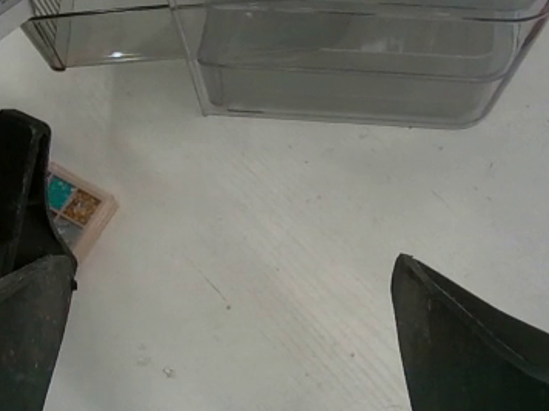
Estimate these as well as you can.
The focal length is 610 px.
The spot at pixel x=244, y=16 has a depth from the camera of 11.3 inches.
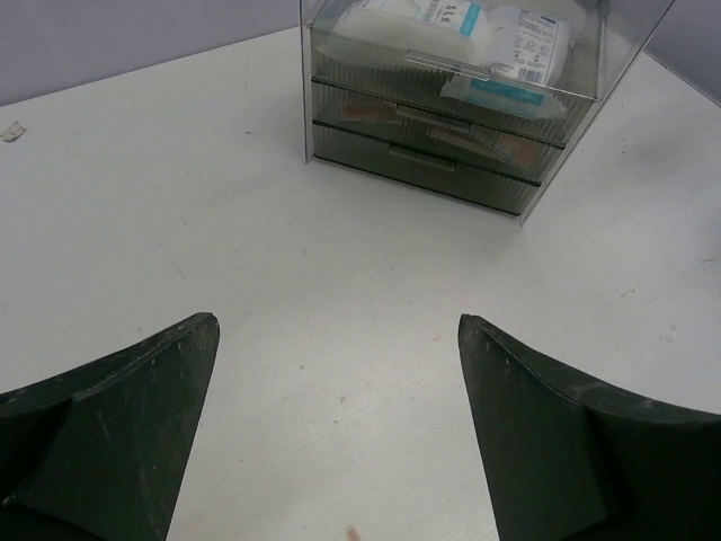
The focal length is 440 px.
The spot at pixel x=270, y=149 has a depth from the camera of 20.1 inches.
